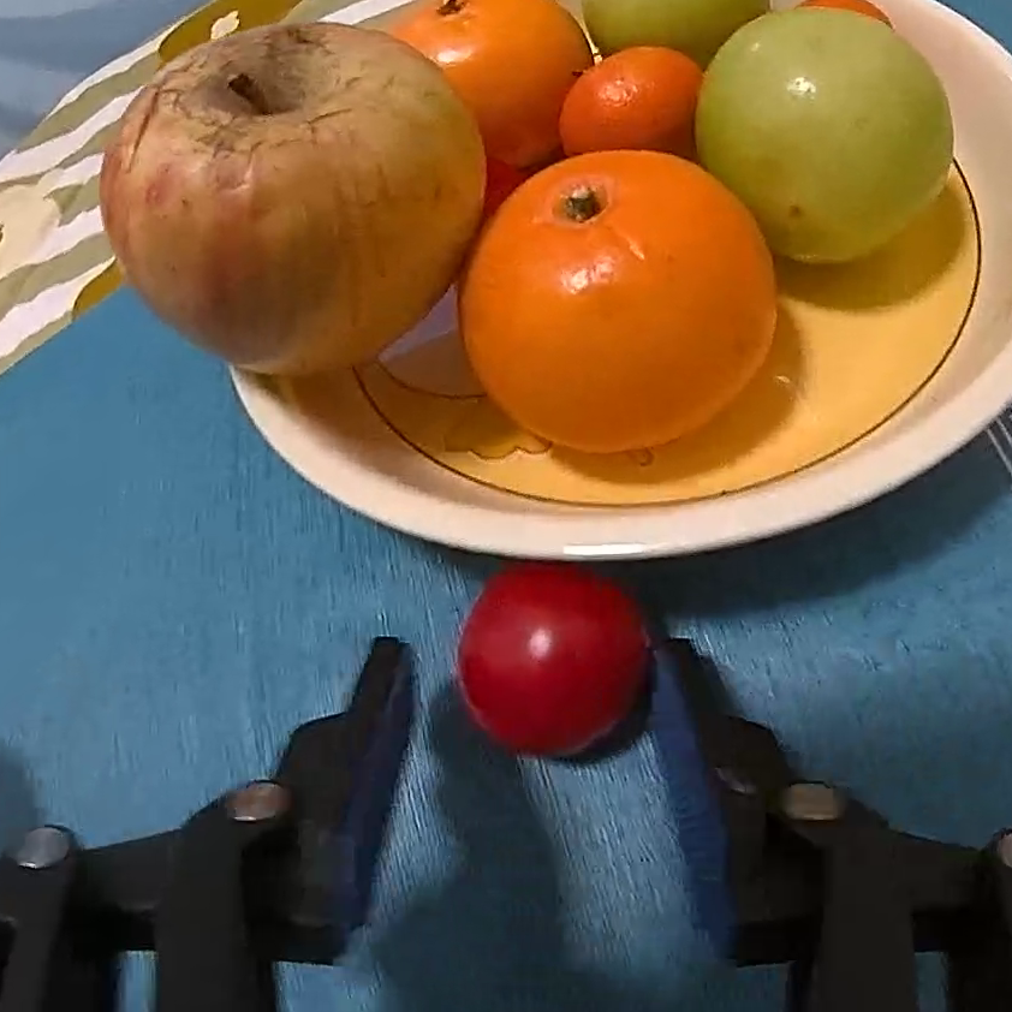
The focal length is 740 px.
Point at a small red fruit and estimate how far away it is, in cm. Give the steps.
Position in the image: (555, 649)
Edges: (459, 644), (644, 676)
Size in pixels = sqrt((644 - 459)^2 + (676 - 644)^2) = 188 px
True size ≈ 3.0 cm
Distance from the camera = focal length * true size / size in pixels = 740 * 3.0 / 188 = 11.8 cm
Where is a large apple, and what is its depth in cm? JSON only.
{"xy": [822, 123], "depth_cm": 11.5}
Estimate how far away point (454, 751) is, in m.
0.132
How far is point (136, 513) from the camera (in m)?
0.190
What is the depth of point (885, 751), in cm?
10.8
